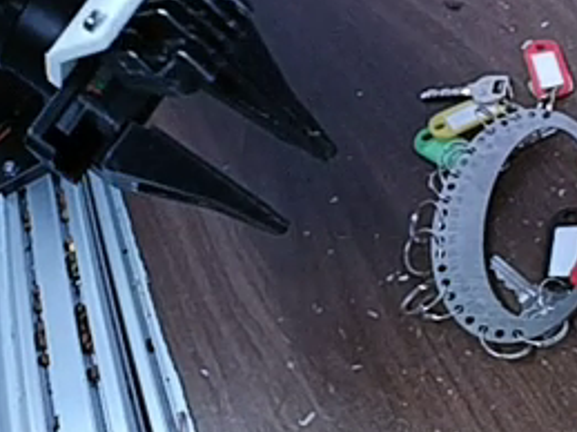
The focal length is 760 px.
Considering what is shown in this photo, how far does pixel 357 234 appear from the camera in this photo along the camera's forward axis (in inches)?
15.89

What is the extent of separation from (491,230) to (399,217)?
0.051 meters

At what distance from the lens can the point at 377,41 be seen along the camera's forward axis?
0.496 meters

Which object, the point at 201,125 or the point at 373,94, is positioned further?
the point at 201,125

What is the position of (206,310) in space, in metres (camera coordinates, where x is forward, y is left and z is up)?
(0.407, 0.044, -0.051)

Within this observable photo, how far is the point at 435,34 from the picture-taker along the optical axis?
1.568 feet

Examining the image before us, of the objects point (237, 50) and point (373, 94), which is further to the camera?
point (373, 94)

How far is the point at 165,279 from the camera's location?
0.431 metres

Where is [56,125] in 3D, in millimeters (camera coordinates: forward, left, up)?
(265, 84, 32)

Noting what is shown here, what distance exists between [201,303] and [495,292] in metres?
0.157

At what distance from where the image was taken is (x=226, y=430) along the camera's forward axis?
35.6 cm

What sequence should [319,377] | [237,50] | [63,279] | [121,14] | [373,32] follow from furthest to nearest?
[373,32], [63,279], [319,377], [237,50], [121,14]

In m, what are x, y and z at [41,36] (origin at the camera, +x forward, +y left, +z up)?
(0.271, 0.094, 0.067)

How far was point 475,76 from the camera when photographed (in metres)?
0.441

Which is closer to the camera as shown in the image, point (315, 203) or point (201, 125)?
point (315, 203)

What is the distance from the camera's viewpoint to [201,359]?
0.388 meters

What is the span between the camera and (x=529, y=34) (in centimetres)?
44.6

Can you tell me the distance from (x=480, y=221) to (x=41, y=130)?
21.3 cm

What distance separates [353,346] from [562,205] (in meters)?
0.125

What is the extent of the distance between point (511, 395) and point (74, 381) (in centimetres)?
23.2

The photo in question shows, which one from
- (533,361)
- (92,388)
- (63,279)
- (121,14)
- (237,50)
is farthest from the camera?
(63,279)

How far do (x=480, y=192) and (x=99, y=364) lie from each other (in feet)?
0.732

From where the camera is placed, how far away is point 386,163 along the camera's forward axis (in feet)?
1.402
